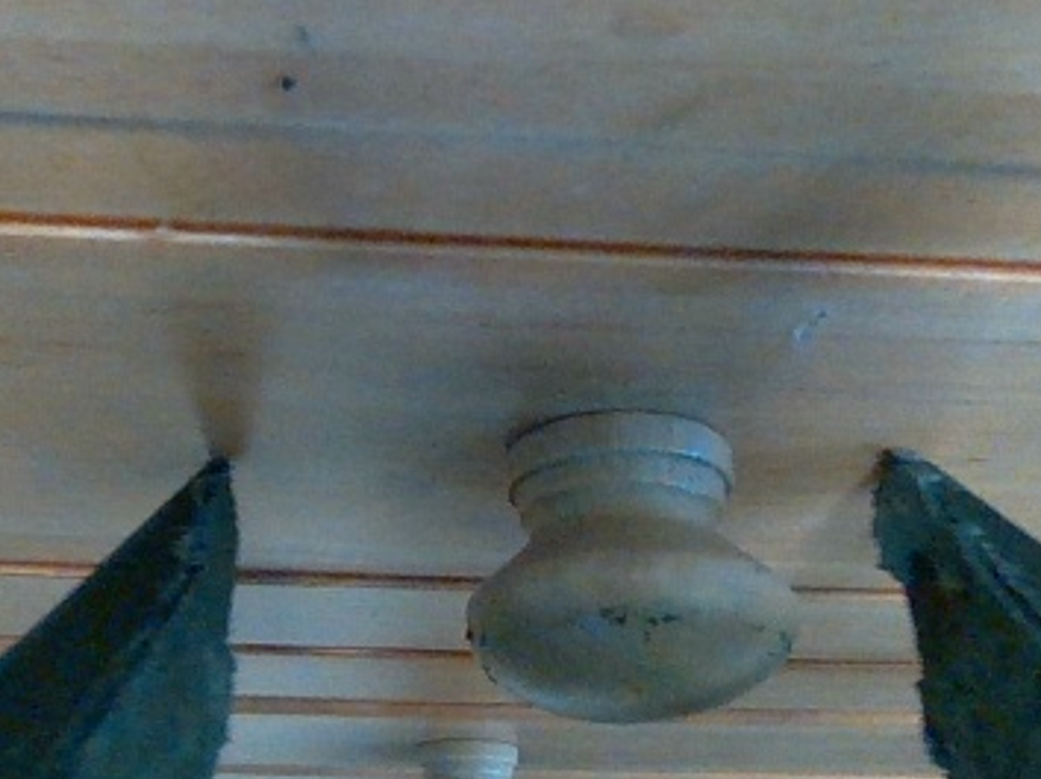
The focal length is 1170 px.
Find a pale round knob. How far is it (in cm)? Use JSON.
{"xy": [627, 574], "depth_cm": 8.3}
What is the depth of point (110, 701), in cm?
7.2
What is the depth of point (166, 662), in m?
0.080
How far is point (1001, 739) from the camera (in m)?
0.085
